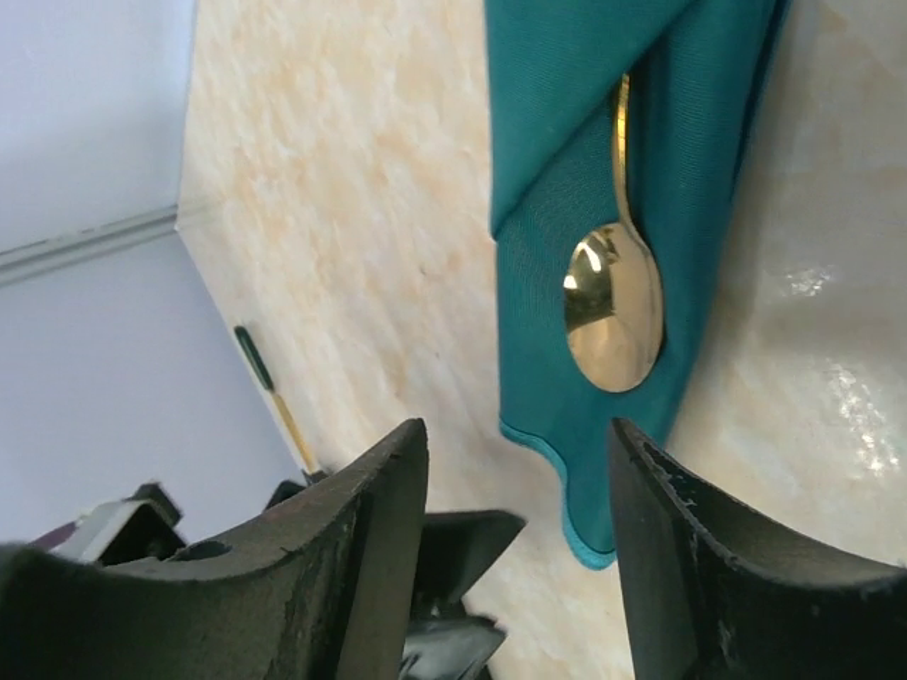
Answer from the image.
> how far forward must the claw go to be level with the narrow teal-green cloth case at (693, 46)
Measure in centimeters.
Close to 3 centimeters.
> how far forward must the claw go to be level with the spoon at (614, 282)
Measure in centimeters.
Close to 3 centimeters.
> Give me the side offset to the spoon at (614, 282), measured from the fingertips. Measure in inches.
From here, 1 inch right.
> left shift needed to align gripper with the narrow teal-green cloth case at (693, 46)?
No
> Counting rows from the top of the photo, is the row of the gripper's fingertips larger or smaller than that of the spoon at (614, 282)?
The row number is larger for the gripper's fingertips.
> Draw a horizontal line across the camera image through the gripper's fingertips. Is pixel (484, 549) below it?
Yes.
